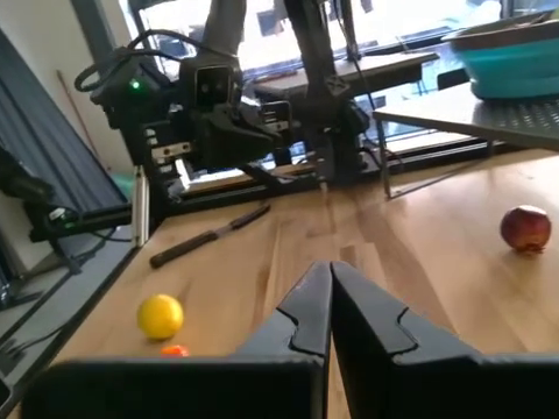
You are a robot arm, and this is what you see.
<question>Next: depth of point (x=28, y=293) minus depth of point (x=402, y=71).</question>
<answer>It's 1548 mm deeper.</answer>
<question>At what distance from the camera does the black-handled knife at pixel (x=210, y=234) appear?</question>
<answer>589 mm or so.</answer>
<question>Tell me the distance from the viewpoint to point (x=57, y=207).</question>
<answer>The camera is 777 mm from point (x=57, y=207).</answer>
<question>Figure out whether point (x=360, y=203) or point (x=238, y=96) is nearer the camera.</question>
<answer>That's point (x=238, y=96).</answer>
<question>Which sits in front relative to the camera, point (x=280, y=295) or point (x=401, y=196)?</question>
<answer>Point (x=280, y=295) is the nearer one.</answer>
